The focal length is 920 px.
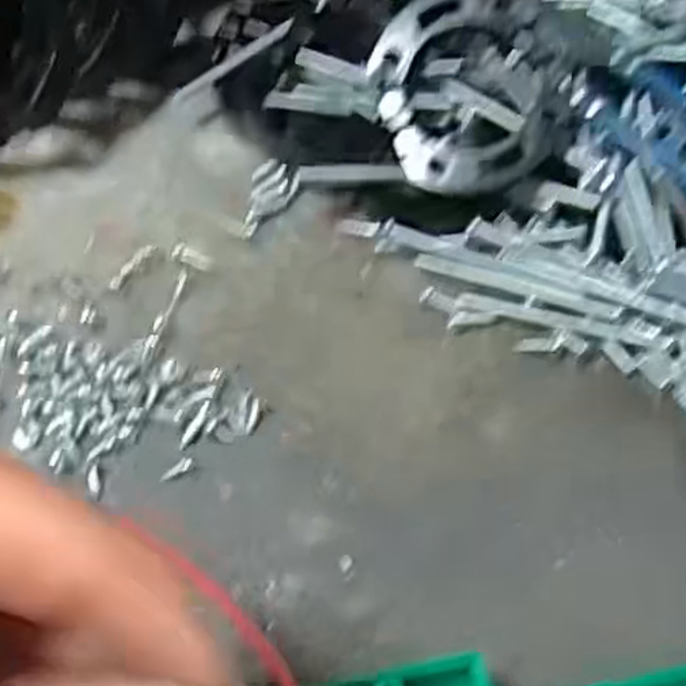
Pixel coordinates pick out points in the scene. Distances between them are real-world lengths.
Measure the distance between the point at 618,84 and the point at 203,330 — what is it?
14.0 cm

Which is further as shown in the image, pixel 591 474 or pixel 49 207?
pixel 49 207

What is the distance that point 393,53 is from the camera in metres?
0.28

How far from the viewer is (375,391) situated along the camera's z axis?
263 mm

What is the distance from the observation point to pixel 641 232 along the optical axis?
270 millimetres

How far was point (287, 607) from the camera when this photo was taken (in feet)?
0.76

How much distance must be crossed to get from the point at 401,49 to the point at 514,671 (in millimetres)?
176

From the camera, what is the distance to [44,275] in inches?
10.81

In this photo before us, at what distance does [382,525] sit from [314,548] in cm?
1.9

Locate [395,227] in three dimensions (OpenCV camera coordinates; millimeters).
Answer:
(16, -34, 277)

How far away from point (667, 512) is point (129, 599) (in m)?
0.18

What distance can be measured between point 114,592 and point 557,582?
6.13 inches

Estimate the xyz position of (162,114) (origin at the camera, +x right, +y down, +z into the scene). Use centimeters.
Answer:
(-5.8, -7.3, 30.4)

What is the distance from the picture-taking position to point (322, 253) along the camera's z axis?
0.28 m

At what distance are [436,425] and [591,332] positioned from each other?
0.175 ft

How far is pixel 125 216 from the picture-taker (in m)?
0.29

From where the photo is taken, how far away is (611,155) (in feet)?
0.90

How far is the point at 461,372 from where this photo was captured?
265mm

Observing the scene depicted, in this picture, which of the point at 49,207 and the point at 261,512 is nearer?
the point at 261,512

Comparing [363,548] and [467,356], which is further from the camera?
[467,356]

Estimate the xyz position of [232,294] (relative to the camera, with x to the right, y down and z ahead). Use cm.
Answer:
(-3.3, -1.4, 27.5)
